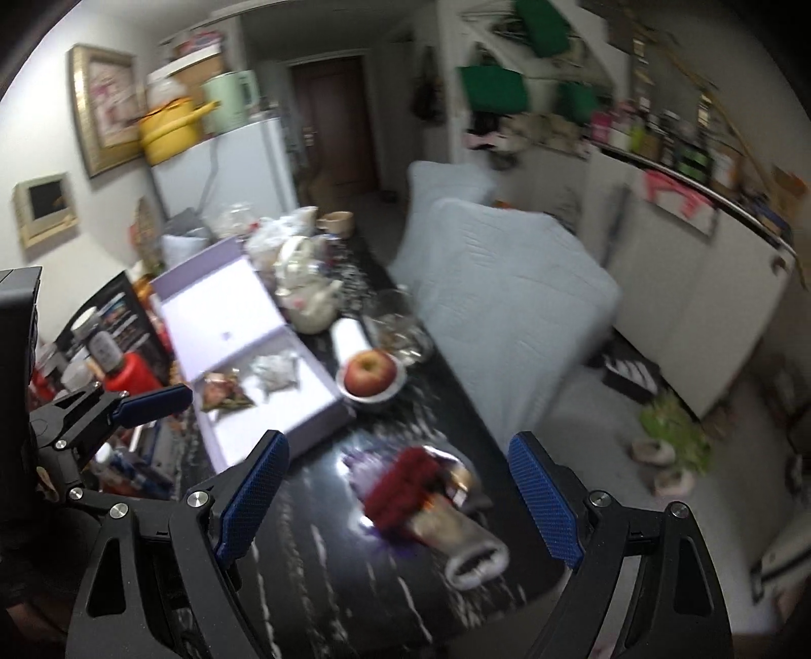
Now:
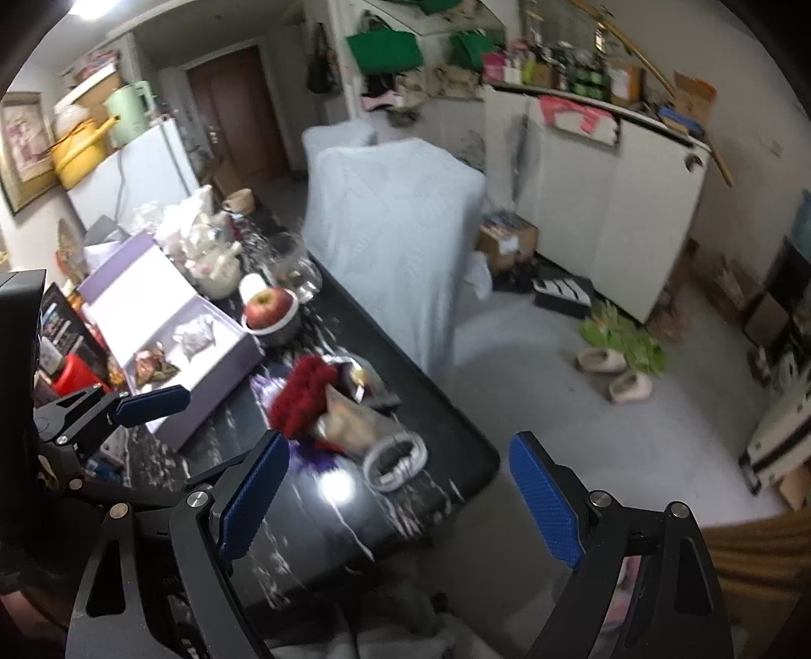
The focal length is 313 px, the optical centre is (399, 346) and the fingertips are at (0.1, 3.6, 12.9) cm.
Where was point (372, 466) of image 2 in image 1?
[456, 567]
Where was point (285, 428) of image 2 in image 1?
[381, 519]
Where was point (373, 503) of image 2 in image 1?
[445, 594]
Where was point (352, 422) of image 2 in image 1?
[447, 524]
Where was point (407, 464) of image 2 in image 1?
[487, 568]
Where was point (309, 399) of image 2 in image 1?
[412, 497]
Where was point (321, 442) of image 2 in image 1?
[410, 534]
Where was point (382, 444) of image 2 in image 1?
[470, 549]
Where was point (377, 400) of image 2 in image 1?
[472, 502]
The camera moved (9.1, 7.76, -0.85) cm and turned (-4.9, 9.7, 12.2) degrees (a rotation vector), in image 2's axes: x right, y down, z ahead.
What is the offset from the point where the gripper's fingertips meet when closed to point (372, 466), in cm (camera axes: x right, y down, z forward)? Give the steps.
Same point in image 1: (456, 567)
Lens distortion: too large to triangulate
Depth ≈ 31.9 cm
Right of the camera ≈ -2.8 cm
Down from the camera ≈ 12.9 cm
From the fingertips = (right, down, depth) - fingertips = (-2.8, 12.9, 31.9) - (0.1, 3.6, 12.9) = (-2.9, 9.3, 19.0) cm
If I closed now, would that point be between the fingertips? no
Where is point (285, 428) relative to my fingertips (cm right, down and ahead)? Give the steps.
Same point in image 1: (381, 519)
Lens distortion: too large to triangulate
Depth ≈ 32.0 cm
Right of the camera ≈ -12.5 cm
Down from the camera ≈ 9.0 cm
From the fingertips = (right, down, depth) - fingertips = (-12.5, 9.0, 32.0) - (0.1, 3.6, 12.9) = (-12.6, 5.4, 19.1) cm
If I closed now, would that point be between the fingertips? no
